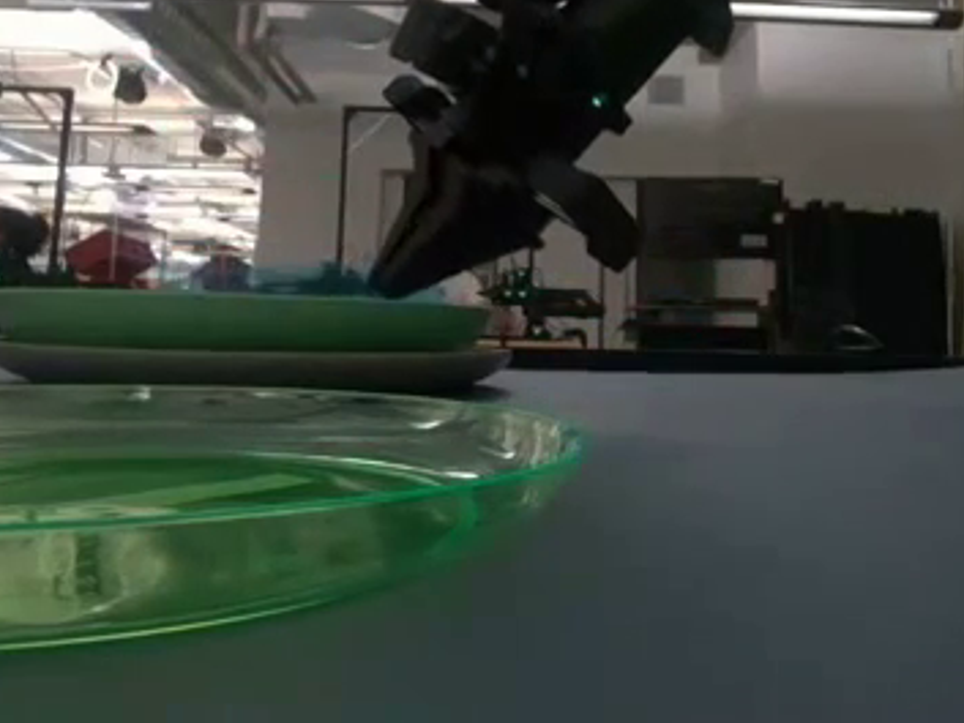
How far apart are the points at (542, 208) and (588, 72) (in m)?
0.069
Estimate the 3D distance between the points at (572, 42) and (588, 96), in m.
0.027
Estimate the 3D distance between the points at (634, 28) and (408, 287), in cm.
16.6
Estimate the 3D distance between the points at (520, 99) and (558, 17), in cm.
5.5
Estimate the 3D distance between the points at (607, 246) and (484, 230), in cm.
7.9
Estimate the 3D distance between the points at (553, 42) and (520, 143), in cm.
5.1
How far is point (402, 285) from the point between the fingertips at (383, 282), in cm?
1.2
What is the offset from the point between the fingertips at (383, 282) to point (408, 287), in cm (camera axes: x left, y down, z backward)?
-1.3, 0.2, 0.4
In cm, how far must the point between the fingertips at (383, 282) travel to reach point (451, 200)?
5.6
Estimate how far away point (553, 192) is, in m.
0.358
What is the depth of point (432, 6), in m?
0.392
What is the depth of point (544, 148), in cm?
37.8
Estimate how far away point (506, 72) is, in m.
0.380
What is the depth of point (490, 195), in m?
0.402
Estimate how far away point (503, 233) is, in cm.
43.3
